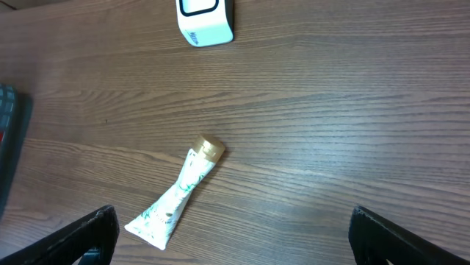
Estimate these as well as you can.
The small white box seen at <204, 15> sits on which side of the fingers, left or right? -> left
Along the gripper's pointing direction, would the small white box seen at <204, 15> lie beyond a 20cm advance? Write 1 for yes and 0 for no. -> 1
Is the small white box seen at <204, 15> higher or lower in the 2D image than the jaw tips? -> higher
